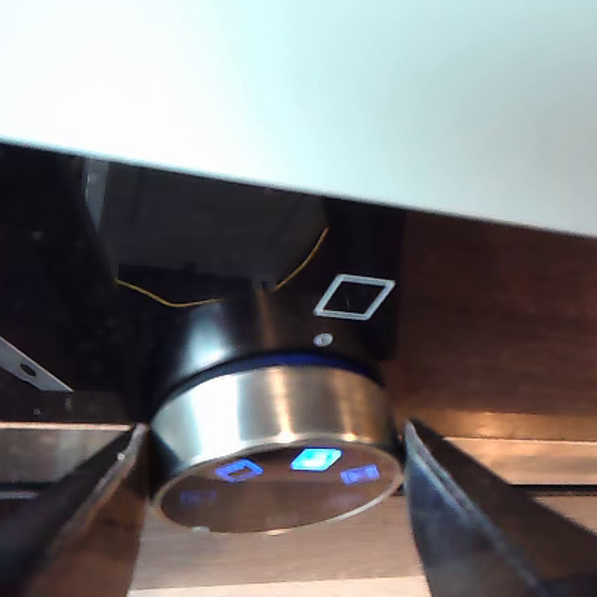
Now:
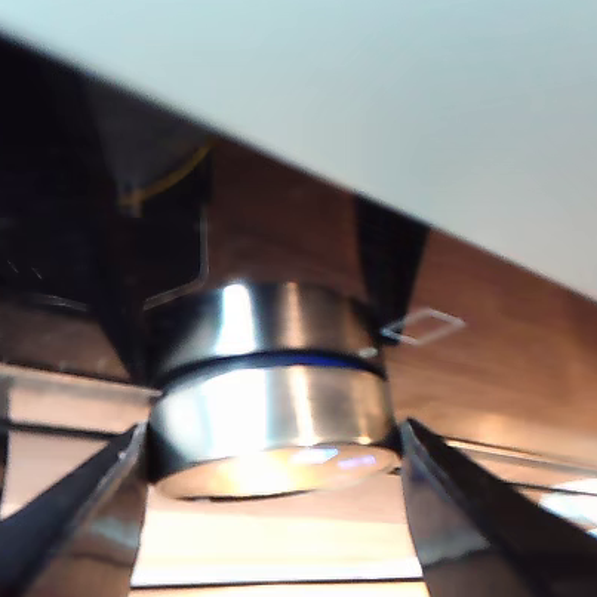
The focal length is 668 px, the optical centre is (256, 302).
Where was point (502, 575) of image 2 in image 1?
on the gripper
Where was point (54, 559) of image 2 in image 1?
on the gripper
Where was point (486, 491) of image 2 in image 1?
on the gripper
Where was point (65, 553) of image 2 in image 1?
on the gripper
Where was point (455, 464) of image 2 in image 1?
on the gripper
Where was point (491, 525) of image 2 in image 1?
on the gripper
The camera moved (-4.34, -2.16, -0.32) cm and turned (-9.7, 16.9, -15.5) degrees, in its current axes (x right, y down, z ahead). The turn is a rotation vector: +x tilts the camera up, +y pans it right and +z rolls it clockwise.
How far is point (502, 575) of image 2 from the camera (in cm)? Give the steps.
Same point in image 1: it moves with the camera, so can't triangulate
Depth ≈ 8.7 cm
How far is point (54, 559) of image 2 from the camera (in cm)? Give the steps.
Same point in image 1: it moves with the camera, so can't triangulate
Depth ≈ 8.7 cm
